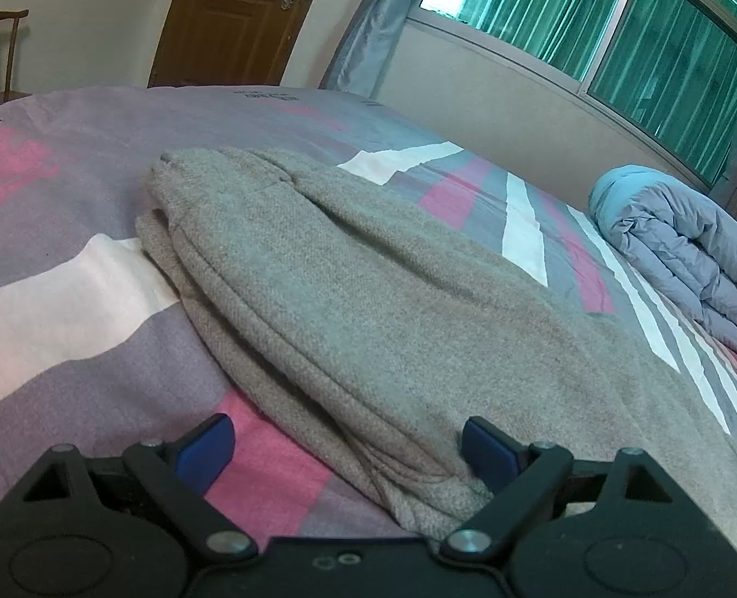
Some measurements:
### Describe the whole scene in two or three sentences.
A grey garment lies on a bed covered with a purple-grey, pink and white striped sheet, with a black gripper with blue pads in the foreground. A puffy light blue and grey quilt is bundled on the right side of the bed. Behind the bed are a brown door, a pale wall and a window with green curtains.

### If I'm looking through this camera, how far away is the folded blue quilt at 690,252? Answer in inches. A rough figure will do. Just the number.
29

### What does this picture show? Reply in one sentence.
A gripper with two jaws is in front of a grey piece of clothing lying on a bed with a striped cover.

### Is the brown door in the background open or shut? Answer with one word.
Shut

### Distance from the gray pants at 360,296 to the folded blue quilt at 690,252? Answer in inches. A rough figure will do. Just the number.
37

